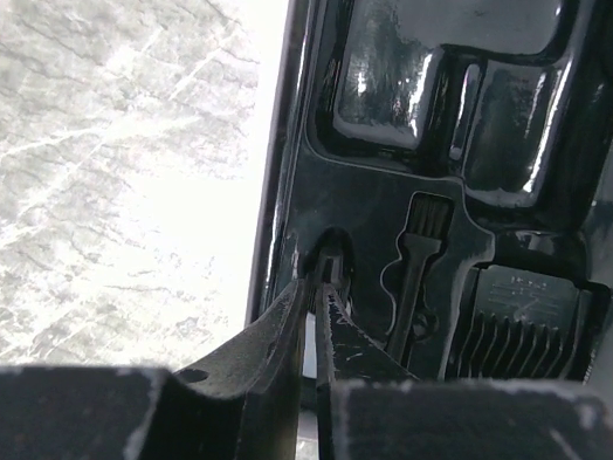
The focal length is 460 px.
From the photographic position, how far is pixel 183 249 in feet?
0.737

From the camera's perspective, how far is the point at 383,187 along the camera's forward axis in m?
0.155

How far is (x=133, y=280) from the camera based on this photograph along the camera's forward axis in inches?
9.11

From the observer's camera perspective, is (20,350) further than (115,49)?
Yes

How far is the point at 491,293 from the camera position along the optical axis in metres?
0.165

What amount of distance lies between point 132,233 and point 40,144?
0.059 meters

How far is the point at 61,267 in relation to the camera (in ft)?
0.769

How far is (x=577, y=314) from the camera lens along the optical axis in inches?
6.38

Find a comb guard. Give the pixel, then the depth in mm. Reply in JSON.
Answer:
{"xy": [524, 321], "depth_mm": 165}

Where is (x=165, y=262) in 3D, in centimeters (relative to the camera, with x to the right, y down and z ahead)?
(-6.9, 1.6, 22.7)

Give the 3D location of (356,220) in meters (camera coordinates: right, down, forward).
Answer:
(0.017, -0.003, 0.159)

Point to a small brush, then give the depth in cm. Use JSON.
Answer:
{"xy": [413, 274], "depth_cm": 16.1}

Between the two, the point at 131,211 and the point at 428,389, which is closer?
the point at 428,389

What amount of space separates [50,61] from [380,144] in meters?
0.153

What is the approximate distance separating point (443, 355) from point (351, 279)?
4.5 centimetres

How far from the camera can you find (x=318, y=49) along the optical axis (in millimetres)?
148

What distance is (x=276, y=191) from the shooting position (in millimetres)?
156

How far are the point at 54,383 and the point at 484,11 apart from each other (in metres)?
0.194

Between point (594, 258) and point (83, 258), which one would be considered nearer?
point (594, 258)
